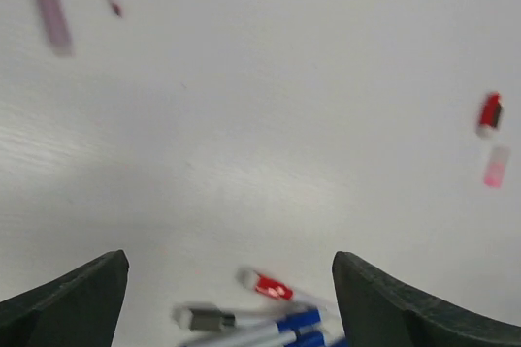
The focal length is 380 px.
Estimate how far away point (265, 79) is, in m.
0.271
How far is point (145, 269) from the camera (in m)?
0.251
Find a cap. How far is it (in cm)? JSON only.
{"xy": [489, 113], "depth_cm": 35.3}
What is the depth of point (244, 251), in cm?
27.8
